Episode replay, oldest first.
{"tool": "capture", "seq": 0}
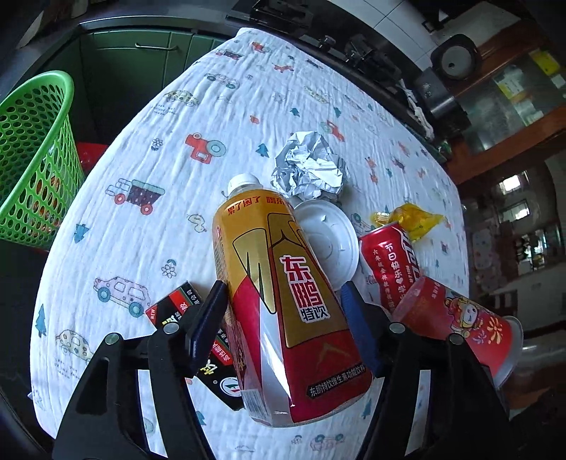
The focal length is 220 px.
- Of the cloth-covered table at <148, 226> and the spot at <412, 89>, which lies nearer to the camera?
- the cloth-covered table at <148, 226>
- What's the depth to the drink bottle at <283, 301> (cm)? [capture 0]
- about 9.7 centimetres
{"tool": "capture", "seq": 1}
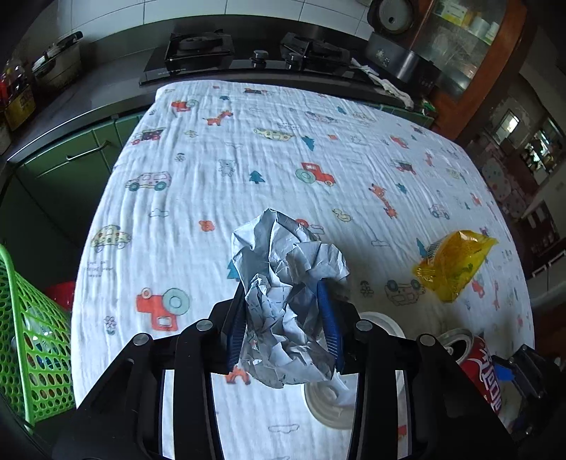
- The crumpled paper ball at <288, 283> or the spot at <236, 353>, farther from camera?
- the crumpled paper ball at <288, 283>
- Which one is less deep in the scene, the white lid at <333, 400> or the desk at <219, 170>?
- the white lid
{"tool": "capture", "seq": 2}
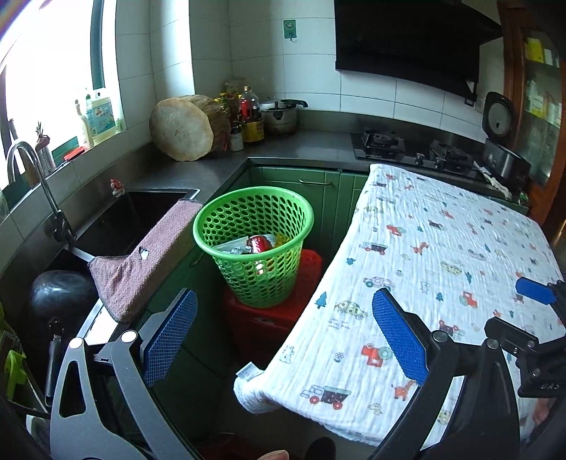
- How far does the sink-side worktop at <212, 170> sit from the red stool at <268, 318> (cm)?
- about 57.1 centimetres
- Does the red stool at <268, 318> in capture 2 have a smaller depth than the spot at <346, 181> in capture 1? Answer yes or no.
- no
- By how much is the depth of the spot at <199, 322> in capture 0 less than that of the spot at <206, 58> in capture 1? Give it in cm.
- 36.7 centimetres
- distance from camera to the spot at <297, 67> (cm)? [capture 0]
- about 34.6 centimetres
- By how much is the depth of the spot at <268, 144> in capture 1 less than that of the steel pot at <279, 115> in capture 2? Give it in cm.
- 74.1 centimetres
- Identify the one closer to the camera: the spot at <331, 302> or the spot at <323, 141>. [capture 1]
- the spot at <331, 302>
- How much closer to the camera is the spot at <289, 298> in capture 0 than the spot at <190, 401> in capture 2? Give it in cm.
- 40.3 centimetres
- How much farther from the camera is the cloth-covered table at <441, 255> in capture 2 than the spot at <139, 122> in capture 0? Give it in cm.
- 19.4 centimetres
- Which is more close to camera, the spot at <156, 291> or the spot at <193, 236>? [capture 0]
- the spot at <156, 291>
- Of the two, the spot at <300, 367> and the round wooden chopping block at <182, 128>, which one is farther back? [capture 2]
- the round wooden chopping block at <182, 128>
